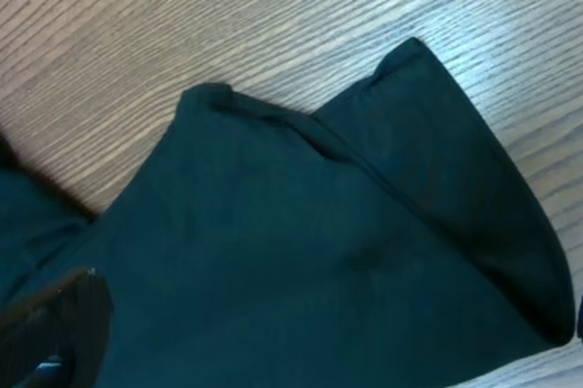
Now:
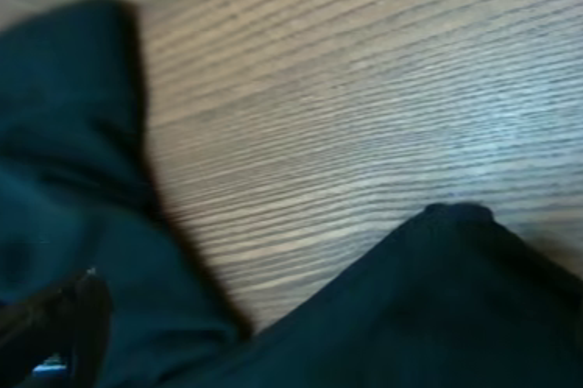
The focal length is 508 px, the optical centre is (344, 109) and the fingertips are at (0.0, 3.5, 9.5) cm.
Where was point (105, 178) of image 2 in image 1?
out of view
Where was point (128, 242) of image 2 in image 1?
out of view
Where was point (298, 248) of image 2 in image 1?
[120, 153]
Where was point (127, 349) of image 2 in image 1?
[12, 259]
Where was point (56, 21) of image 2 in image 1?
out of view
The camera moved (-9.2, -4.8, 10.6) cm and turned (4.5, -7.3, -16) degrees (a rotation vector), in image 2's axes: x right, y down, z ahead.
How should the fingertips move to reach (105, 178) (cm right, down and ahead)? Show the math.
Match in image 1: out of view, so can't triangulate
Depth by eye: about 26.6 cm
Right of the camera = (x - centre x) * depth / focal length = (105 - 344) * 26.6 / 508 = -12.5 cm
Down from the camera = (y - centre y) * depth / focal length = (178 - 109) * 26.6 / 508 = 3.6 cm
From the fingertips = (right, down, depth) - fingertips = (-12.5, 3.6, 26.6) - (0.0, 3.5, 9.5) = (-12.5, 0.1, 17.1) cm
Would the fingertips close on that exact spot? no
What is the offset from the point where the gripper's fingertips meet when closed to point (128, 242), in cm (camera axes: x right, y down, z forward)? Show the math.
Match in image 1: out of view, so can't triangulate
Depth by eye: about 25.2 cm
Right of the camera = (x - centre x) * depth / focal length = (128 - 344) * 25.2 / 508 = -10.7 cm
Down from the camera = (y - centre y) * depth / focal length = (242 - 109) * 25.2 / 508 = 6.6 cm
From the fingertips = (right, down, depth) - fingertips = (-10.7, 6.6, 25.2) - (0.0, 3.5, 9.5) = (-10.7, 3.1, 15.7) cm
Would the fingertips close on that exact spot? no
